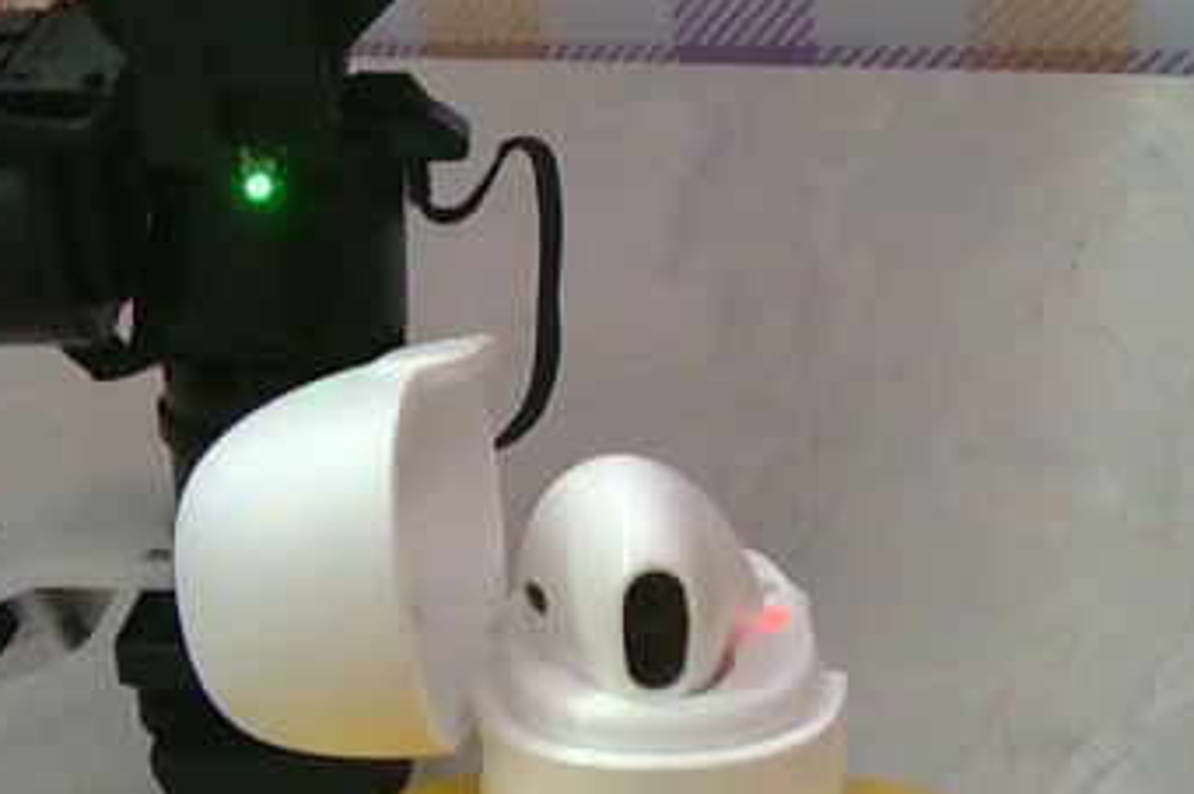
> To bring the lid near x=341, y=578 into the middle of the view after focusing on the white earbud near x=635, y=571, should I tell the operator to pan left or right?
left
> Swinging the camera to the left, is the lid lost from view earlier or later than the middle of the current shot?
later
